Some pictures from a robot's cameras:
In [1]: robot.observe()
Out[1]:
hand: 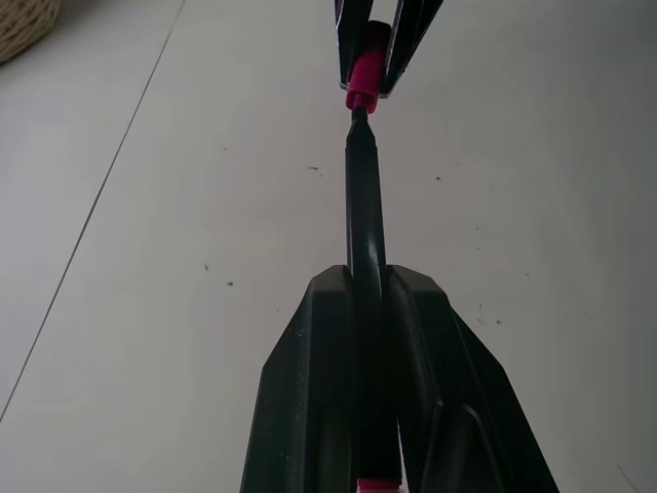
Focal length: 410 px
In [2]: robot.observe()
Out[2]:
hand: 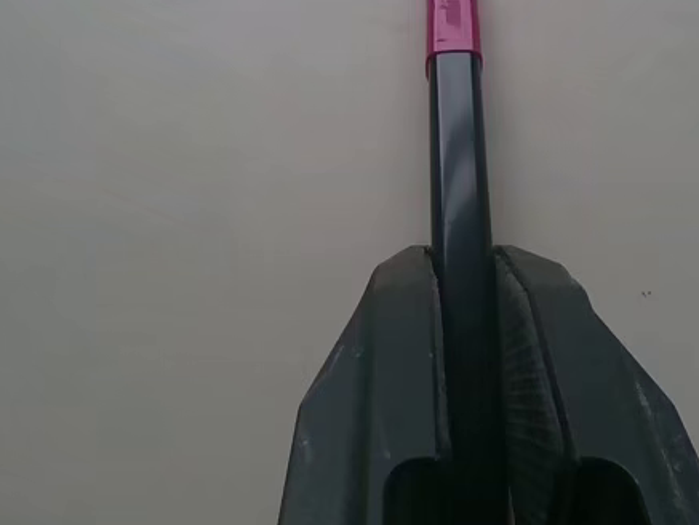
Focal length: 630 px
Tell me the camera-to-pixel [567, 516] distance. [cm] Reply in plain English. 6.4 centimetres, roughly.
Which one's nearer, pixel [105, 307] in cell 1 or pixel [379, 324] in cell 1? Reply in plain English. Closer: pixel [379, 324] in cell 1
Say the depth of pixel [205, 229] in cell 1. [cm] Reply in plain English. It's 22.7 centimetres away.
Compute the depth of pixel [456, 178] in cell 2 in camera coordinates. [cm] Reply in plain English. About 9.7 centimetres.
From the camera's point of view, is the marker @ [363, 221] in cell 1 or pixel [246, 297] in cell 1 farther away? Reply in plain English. Pixel [246, 297] in cell 1, by depth.
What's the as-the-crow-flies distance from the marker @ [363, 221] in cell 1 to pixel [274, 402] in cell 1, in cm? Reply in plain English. I'd say 5.1 centimetres.
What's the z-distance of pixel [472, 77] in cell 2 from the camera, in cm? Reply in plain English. It's roughly 10.0 centimetres from the lens.
